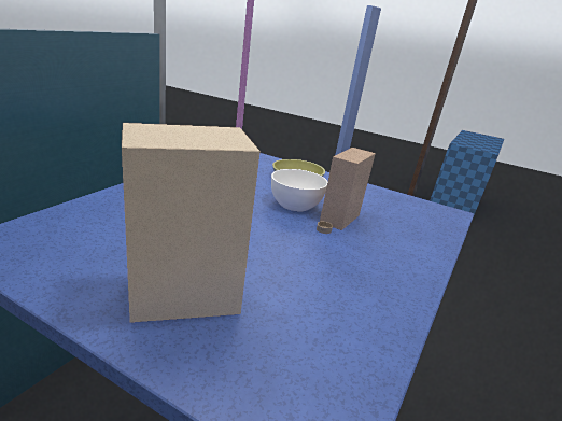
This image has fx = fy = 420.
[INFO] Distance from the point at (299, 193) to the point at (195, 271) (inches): 15.9 in
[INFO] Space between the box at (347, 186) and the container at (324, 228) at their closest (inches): 0.4 in
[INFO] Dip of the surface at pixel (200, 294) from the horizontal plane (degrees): 90°
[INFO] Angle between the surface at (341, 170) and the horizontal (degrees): 90°
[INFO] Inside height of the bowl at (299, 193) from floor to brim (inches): 2.4 in
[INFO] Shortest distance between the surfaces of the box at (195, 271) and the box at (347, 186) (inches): 11.6 in
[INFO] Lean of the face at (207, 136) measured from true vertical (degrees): 90°
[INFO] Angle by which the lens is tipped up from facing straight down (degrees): 66°
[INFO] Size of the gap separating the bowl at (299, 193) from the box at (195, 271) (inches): 11.0 in
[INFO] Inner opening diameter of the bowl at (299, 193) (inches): 4.7 in
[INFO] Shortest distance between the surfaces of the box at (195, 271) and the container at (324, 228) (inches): 10.1 in
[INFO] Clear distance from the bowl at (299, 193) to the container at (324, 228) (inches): 2.2 in
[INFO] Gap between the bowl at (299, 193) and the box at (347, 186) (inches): 0.8 in
